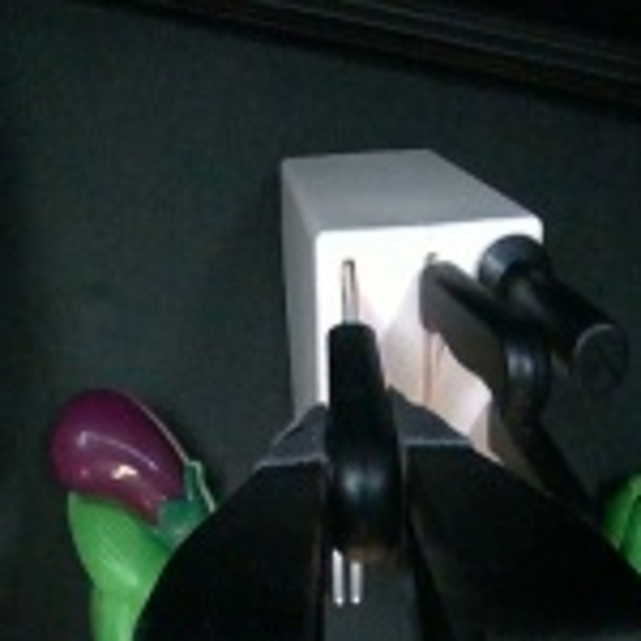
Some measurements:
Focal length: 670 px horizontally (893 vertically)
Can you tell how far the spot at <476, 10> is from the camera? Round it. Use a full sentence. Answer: The estimated depth of the spot at <476, 10> from the camera is 13 inches.
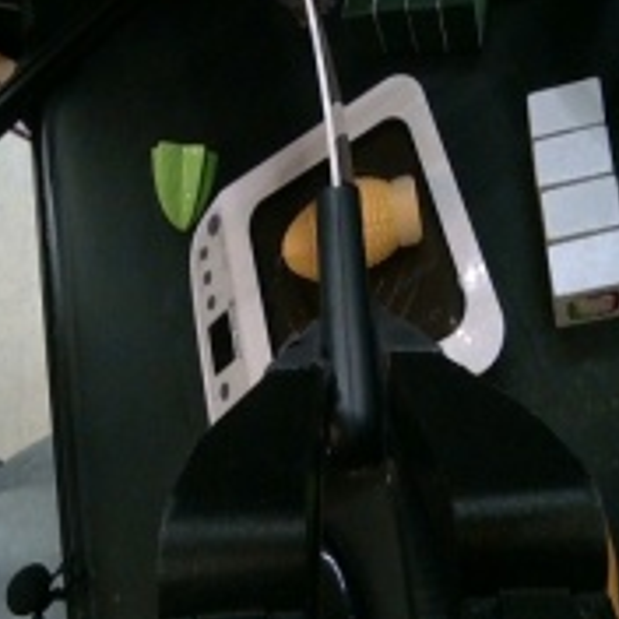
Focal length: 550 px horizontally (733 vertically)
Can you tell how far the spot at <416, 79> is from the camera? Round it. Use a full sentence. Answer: The estimated depth of the spot at <416, 79> from the camera is 15 inches.
